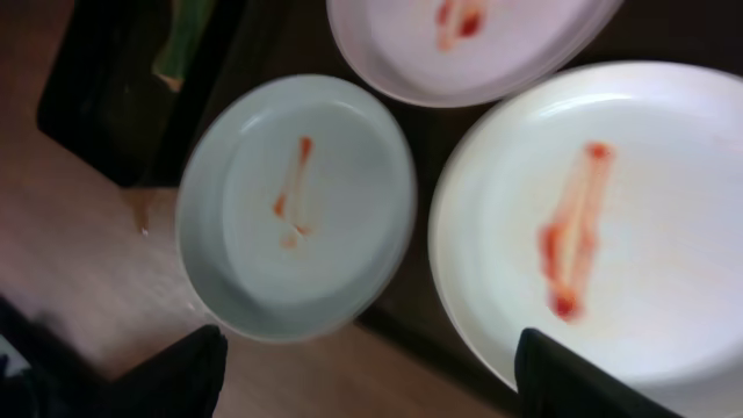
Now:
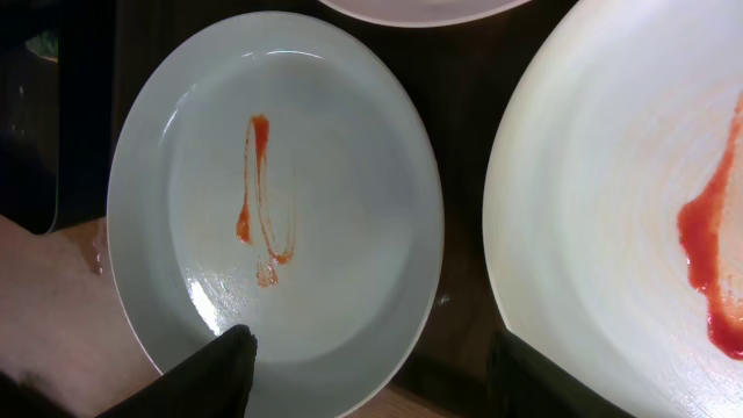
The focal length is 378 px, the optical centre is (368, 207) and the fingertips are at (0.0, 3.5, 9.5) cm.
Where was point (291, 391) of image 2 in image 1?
[291, 319]
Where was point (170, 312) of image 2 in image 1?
[211, 258]
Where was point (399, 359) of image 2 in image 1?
[365, 301]
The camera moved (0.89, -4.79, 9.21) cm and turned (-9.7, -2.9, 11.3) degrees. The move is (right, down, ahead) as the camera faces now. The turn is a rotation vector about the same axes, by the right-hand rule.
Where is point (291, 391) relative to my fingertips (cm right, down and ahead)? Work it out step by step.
Match in image 1: (291, 319)
Lens distortion: small
Without the rotation = (291, 319) rotated by (9.7, 2.9, -11.3) degrees = (329, 262)
Parallax in y = 262 − 391 = -129 px
Pixels from centre = 262 − 207 = 55 px
Depth = (focal length × move down − pixels from centre × move ahead) ÷ parallax = (378 × (-4.79) − 55 × 9.21) ÷ (-129) = (-1810.62 − 506.55) ÷ (-129) = -2317.17 ÷ (-129) = 18.0 cm
Right of the camera = (x − centre x) × depth ÷ focal length = (291 − 368) × 18.0 ÷ 378 = -3.7 cm
Down from the camera = (y − centre y) × depth ÷ focal length = (391 − 207) × 18.0 ÷ 378 = 8.8 cm
Offset = (right, down, depth) − fingertips = (-3.7, 8.8, 18.0) − (0.0, 3.5, 9.5) = (-3.7, 5.3, 8.5) cm
Between the fingers? no
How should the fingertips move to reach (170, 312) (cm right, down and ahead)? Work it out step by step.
Match in image 1: (211, 258)
Lens distortion: small
Without the rotation = (211, 258) rotated by (9.7, 2.9, -11.3) degrees = (241, 221)
Parallax in y = 221 − 312 = -91 px
Pixels from centre = 221 − 207 = 14 px
Depth = (focal length × move down − pixels from centre × move ahead) ÷ parallax = (378 × (-4.79) − 14 × 9.21) ÷ (-91) = (-1810.62 − 128.94) ÷ (-91) = -1939.56 ÷ (-91) = 21.3 cm
Right of the camera ≈ -11.3 cm
Down from the camera ≈ 6.0 cm
Offset = (right, down, depth) − fingertips = (-11.3, 6.0, 21.3) − (0.0, 3.5, 9.5) = (-11.3, 2.5, 11.8) cm
Between the fingers? no
